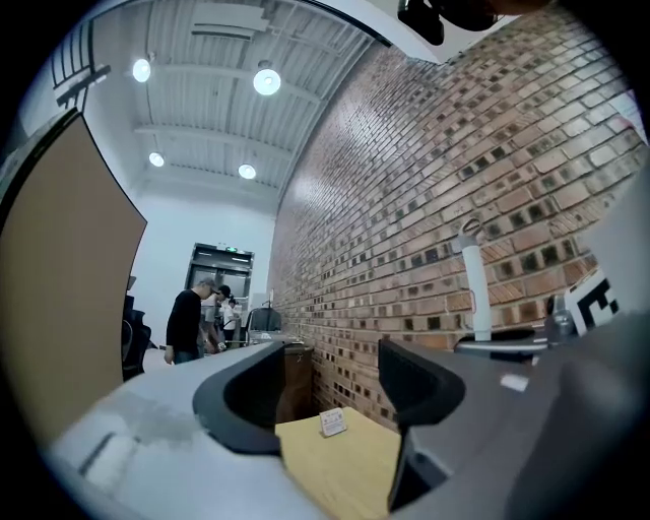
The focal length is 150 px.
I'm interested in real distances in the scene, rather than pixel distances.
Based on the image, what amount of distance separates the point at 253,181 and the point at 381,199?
5.805 meters

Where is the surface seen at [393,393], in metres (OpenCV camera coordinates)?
(0.036, 0.073, 0.066)

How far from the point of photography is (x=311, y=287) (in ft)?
4.610

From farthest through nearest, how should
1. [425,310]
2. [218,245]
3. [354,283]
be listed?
[218,245] > [354,283] > [425,310]

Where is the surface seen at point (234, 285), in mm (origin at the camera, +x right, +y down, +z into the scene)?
(-2818, 676, 4111)

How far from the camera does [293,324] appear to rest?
171.4cm

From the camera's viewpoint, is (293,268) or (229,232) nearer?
(293,268)

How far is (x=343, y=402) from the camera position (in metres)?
0.728

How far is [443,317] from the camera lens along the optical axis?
1.374ft

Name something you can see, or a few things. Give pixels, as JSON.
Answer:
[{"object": "handle", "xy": [473, 285]}]

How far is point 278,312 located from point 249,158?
4.699 meters

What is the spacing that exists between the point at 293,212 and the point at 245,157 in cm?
330.7

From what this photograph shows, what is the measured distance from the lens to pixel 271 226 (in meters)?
5.017

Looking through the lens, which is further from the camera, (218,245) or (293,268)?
(218,245)

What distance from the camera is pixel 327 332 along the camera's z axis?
3.376ft

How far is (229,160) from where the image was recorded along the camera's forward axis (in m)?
3.902

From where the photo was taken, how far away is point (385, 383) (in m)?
0.076

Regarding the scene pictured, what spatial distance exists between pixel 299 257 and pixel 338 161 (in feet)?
3.818
